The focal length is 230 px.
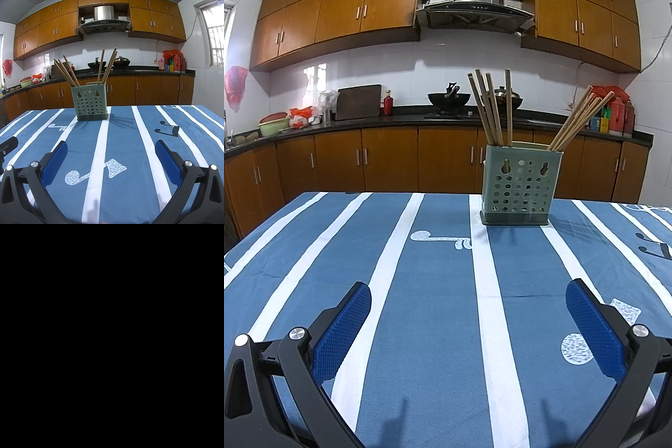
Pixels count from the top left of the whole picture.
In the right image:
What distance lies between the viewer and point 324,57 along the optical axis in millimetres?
1576

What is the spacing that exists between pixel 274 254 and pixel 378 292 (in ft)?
0.716

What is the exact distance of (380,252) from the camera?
34.2cm

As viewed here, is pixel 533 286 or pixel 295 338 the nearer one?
pixel 295 338

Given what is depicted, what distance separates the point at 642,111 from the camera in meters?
1.408

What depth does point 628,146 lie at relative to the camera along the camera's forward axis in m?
1.423

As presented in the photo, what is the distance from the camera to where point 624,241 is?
0.364 metres

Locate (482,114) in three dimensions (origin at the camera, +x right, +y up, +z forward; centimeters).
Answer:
(4.9, 16.2, 31.8)

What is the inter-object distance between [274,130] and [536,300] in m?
2.287

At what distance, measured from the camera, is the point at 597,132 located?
146.1cm

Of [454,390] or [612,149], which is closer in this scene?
[454,390]

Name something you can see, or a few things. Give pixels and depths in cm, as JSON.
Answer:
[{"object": "table", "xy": [432, 292], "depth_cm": 27.1}]

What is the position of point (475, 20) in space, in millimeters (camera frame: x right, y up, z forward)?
(171, 1579, 1306)

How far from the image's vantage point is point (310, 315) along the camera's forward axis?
22.0 cm

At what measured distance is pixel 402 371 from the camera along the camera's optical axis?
176 millimetres

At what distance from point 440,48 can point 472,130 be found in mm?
950

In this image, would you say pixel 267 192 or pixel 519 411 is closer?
pixel 519 411

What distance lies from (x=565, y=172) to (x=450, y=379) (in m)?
1.698
